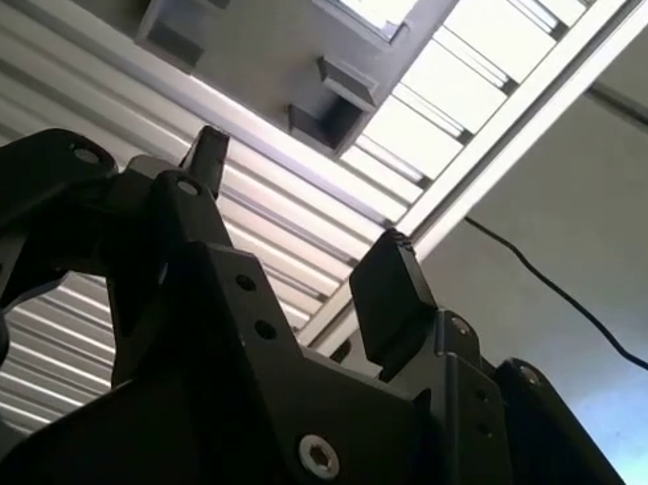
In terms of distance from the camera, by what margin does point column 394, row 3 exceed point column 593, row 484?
Approximately 0.180 m

